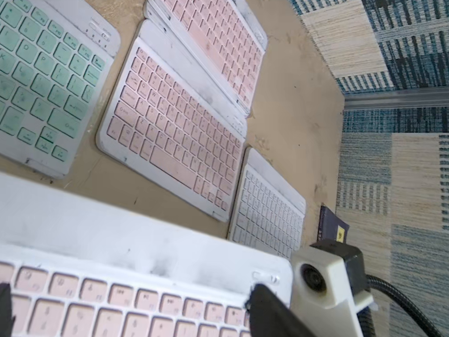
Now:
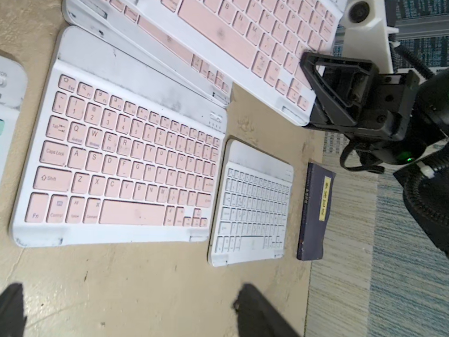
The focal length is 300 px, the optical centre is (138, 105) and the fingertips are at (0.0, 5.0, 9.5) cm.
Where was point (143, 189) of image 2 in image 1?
[181, 152]
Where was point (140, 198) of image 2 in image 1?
[178, 158]
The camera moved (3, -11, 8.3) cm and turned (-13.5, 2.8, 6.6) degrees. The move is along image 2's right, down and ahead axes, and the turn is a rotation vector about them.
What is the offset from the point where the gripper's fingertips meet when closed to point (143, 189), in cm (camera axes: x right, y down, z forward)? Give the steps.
Same point in image 1: (181, 152)
Lens distortion: small
Without the rotation = (181, 152) rotated by (13.5, -2.8, -6.6) degrees = (167, 77)
Disparity in y = 77 - 189 = -112 px
Pixels from centre = 77 - 105 = -28 px
Depth = (focal length · move down - pixels from centre · move ahead) / disparity = (300 · (-11) - (-28) · 8.3) / (-112) = (-3300 - (-232.4)) / (-112) = -3067.6 / (-112) = 27.4 cm
Right of the camera ≈ 0.5 cm
Down from the camera ≈ 7.1 cm
Offset = (right, down, depth) - fingertips = (0.5, 7.1, 27.4) - (0.0, 5.0, 9.5) = (0.5, 2.1, 17.9) cm
Between the fingers? no
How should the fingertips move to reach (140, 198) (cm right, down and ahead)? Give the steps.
Same point in image 1: (178, 158)
Lens distortion: small
Without the rotation = (178, 158) rotated by (13.5, -2.8, -6.6) degrees = (164, 83)
Disparity in y = 83 - 198 = -115 px
Pixels from centre = 83 - 105 = -22 px
Depth = (focal length · move down - pixels from centre · move ahead) / disparity = (300 · (-11) - (-22) · 8.3) / (-115) = (-3300 - (-182.6)) / (-115) = -3117.4 / (-115) = 27.1 cm
Right of the camera ≈ 0.2 cm
Down from the camera ≈ 7.9 cm
Offset = (right, down, depth) - fingertips = (0.2, 7.9, 27.1) - (0.0, 5.0, 9.5) = (0.2, 2.9, 17.6) cm
Between the fingers? no
